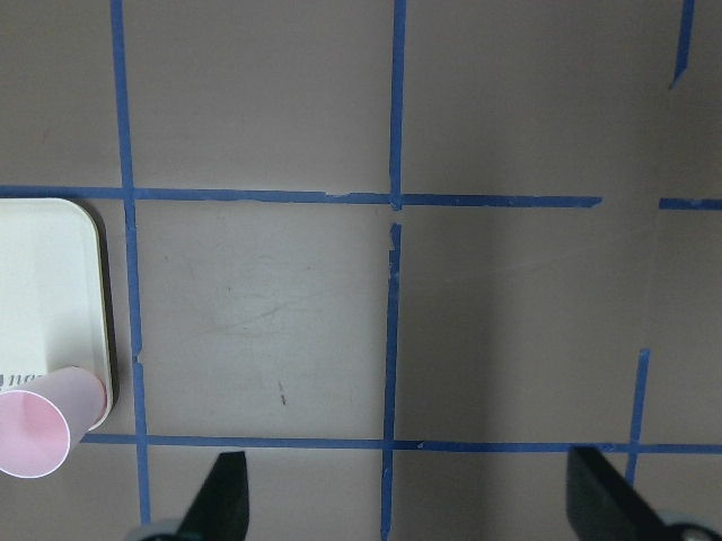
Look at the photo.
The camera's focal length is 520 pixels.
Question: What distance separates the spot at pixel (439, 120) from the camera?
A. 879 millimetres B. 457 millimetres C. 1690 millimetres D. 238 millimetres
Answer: B.

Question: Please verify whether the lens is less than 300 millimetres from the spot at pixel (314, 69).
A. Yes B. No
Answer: B.

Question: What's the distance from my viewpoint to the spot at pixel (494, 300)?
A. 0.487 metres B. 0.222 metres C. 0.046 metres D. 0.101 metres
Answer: A.

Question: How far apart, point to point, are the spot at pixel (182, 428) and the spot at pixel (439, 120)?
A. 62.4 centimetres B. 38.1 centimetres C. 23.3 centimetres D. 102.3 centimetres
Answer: B.

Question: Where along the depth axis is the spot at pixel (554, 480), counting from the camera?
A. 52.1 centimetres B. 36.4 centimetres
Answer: A.

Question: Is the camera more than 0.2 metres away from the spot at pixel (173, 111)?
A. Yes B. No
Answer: A.

